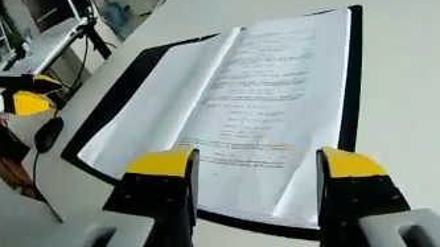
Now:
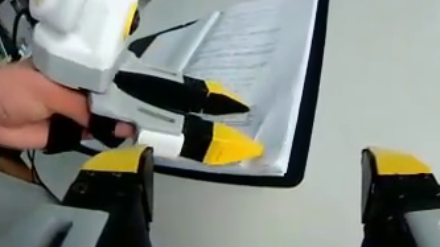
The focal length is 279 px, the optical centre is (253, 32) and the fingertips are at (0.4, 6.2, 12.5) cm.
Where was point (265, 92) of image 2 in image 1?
[299, 131]
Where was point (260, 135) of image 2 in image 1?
[296, 180]
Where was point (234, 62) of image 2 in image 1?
[262, 93]
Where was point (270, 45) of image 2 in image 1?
[301, 75]
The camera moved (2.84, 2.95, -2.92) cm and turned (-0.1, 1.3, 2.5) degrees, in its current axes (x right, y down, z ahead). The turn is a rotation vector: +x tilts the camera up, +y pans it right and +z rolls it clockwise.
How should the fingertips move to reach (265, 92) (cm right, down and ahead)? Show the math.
Same point in image 1: (299, 131)
Lens distortion: too large to triangulate
Depth: about 27.4 cm
Right of the camera: about 1.2 cm
Down from the camera: about 6.1 cm
From the fingertips = (right, down, depth) - fingertips = (1.2, 6.1, 27.4) - (0.4, 6.2, 12.5) = (0.8, -0.1, 14.9) cm
Would the fingertips close on that exact spot? no
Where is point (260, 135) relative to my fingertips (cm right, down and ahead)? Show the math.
Same point in image 1: (296, 180)
Lens distortion: too large to triangulate
Depth: about 23.0 cm
Right of the camera: about 0.7 cm
Down from the camera: about 8.9 cm
From the fingertips = (right, down, depth) - fingertips = (0.7, 8.9, 23.0) - (0.4, 6.2, 12.5) = (0.3, 2.7, 10.5) cm
Would the fingertips close on that exact spot? no
